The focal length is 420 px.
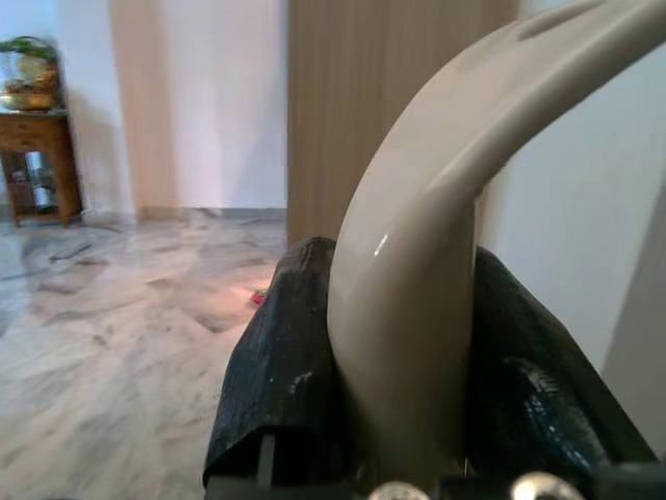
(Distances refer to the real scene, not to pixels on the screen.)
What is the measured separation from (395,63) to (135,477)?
1.02 meters

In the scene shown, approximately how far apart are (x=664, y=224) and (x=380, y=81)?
1.773ft

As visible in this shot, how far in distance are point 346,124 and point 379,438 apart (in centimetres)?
83.5

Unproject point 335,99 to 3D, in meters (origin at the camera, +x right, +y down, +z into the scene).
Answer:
(0.001, -0.293, 0.835)

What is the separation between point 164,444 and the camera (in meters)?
0.99

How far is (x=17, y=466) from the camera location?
91.9 cm

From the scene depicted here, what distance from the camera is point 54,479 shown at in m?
0.89

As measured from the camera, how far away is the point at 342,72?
2.699 ft

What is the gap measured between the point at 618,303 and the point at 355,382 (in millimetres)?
630

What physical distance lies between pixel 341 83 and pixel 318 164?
164 mm

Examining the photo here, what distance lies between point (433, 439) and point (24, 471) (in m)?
1.18

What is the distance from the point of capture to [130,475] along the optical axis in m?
0.91

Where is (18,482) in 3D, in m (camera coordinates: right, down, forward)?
(-0.663, 0.494, 0.877)

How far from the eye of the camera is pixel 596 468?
6.3cm

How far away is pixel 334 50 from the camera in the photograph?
0.81m

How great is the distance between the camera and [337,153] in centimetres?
86.4

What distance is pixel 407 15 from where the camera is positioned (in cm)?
79.9

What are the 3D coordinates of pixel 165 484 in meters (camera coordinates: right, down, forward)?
(-0.360, 0.508, 0.886)
